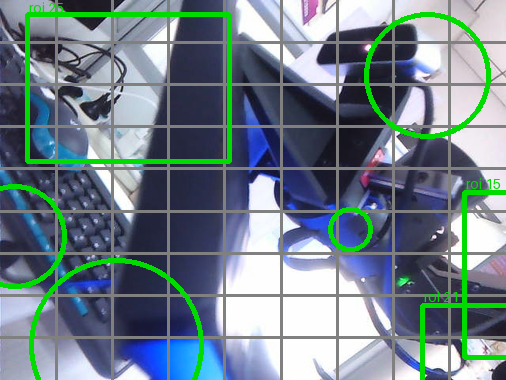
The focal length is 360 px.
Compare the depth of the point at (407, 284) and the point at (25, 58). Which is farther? The point at (25, 58).
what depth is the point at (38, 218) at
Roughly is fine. 27 centimeters.
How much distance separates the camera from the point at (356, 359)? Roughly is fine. 279 centimeters.
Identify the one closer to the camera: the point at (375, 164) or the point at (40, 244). The point at (375, 164).
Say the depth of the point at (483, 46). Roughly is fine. 312 centimeters.
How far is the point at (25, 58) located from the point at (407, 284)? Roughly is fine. 55 centimeters.
